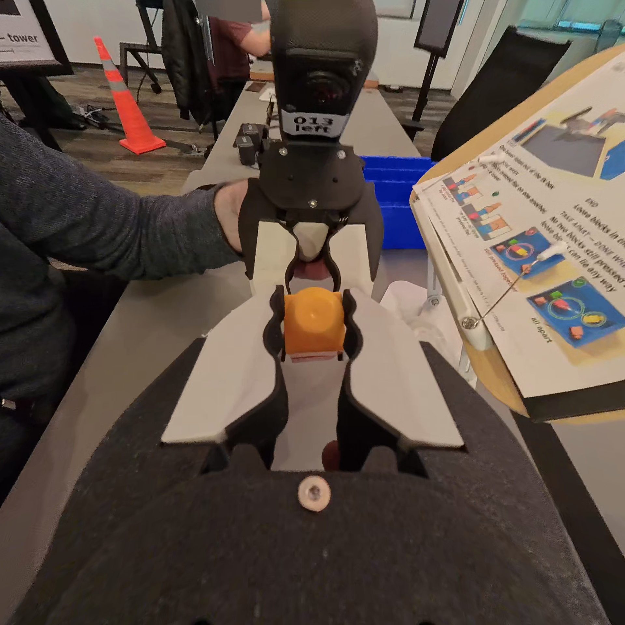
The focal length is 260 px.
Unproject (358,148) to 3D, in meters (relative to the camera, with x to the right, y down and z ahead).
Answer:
(0.171, -0.614, 0.981)

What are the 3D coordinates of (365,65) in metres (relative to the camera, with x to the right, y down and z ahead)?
(0.022, -0.104, 0.111)

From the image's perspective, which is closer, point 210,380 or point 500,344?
point 210,380

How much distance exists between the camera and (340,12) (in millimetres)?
100

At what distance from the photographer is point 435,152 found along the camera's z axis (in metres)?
1.363

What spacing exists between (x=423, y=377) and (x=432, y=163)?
68.5 cm

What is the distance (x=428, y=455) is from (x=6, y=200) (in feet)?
1.352

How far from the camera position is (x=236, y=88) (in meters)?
1.876

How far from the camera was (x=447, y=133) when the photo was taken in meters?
1.255

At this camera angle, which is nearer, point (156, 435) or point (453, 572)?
point (453, 572)

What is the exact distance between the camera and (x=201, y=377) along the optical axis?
77 millimetres

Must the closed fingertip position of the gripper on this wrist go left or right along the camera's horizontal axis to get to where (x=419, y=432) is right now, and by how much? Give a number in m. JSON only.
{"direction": "right", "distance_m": 0.025}

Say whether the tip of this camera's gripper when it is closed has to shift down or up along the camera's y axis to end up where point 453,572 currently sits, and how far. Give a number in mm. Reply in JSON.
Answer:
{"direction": "down", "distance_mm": 51}

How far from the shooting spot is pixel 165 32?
162.7cm

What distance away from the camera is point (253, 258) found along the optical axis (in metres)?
0.172

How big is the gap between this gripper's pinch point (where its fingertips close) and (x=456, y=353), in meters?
0.338

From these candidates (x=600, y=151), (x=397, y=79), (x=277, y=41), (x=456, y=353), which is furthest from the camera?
(x=397, y=79)

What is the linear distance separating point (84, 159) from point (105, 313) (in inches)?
106.74

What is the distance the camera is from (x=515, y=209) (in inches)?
9.81

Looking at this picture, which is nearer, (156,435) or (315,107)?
(156,435)

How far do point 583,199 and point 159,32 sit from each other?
4954 millimetres

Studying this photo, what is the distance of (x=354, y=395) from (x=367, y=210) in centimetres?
14.9

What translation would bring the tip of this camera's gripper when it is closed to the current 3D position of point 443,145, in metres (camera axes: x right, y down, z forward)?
(0.638, -0.806, 1.135)

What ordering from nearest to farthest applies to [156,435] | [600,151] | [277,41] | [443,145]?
[156,435] < [277,41] < [600,151] < [443,145]

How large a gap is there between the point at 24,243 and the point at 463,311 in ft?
1.516

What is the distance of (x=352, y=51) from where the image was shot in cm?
10.4

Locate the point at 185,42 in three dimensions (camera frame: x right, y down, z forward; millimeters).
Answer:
(-804, -1705, 1658)
